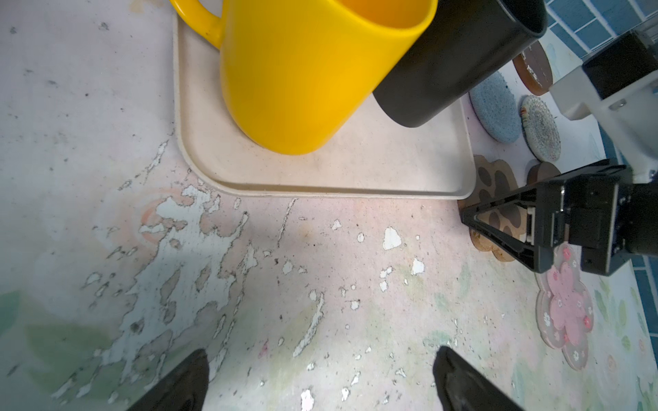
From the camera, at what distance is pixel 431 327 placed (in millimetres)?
201

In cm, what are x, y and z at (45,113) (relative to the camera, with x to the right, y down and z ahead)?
(-13.8, -5.2, 11.6)

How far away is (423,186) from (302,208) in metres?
0.128

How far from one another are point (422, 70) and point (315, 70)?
128mm

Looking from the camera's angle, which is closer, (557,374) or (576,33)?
(557,374)

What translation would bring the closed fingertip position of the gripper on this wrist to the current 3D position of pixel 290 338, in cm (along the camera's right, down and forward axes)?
(-1.8, 1.8, 5.4)

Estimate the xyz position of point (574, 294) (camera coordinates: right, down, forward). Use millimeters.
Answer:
(362, 91, 327)

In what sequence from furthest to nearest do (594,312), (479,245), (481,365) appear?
(594,312) → (479,245) → (481,365)

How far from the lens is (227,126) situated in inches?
5.95

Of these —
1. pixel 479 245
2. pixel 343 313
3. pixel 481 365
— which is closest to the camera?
pixel 343 313

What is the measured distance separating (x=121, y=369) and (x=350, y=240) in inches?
5.82

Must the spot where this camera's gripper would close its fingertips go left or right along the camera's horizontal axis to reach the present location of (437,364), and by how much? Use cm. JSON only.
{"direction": "right", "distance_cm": 4.6}

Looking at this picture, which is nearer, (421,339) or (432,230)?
(421,339)

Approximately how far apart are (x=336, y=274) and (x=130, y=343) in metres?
0.122

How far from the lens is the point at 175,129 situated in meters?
0.128

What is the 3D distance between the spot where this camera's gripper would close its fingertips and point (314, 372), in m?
0.070

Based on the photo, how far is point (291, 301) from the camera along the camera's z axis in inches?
6.00

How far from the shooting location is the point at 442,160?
243 mm

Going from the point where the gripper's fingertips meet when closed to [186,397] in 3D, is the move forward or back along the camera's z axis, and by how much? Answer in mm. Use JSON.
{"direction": "back", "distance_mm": 18}

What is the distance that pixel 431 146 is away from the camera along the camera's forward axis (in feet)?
0.783

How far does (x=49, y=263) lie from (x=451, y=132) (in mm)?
331

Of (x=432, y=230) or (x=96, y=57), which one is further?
(x=432, y=230)

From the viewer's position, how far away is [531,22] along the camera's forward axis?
6.42 inches

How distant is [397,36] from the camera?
8.0cm

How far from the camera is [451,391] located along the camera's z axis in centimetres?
7.9

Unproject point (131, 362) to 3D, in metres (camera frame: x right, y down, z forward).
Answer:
(-0.093, 0.063, 0.113)

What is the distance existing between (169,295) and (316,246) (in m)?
0.092
